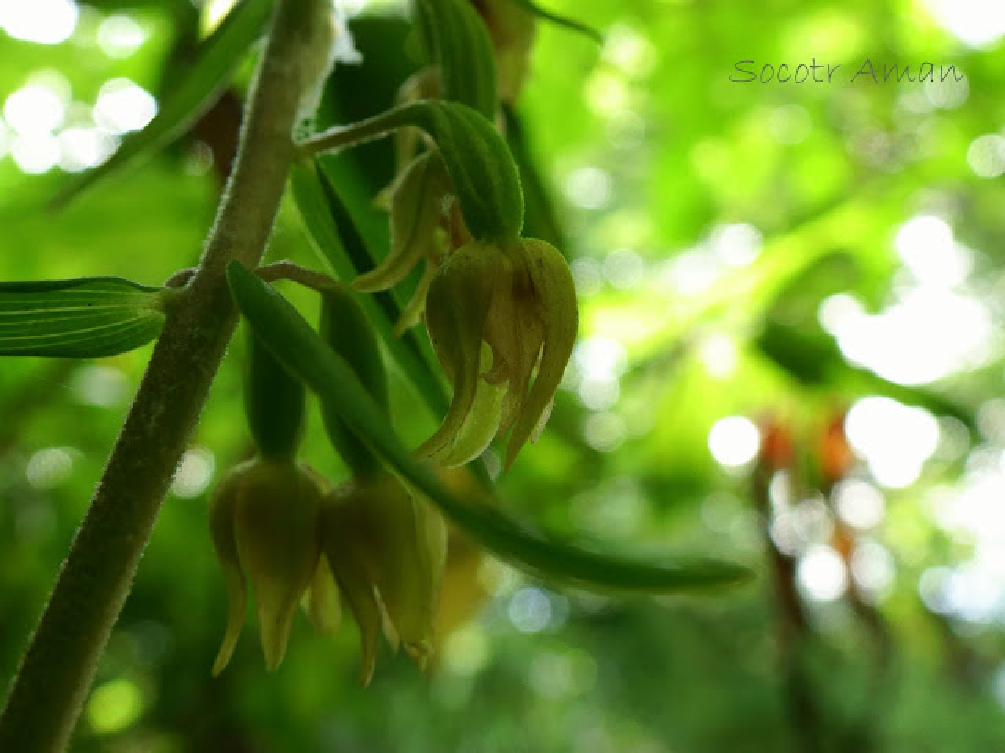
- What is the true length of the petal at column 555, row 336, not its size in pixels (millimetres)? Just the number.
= 12
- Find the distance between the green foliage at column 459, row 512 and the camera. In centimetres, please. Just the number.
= 7.3
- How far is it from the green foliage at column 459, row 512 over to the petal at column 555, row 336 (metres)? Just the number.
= 0.015
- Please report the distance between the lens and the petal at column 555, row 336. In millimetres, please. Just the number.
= 85
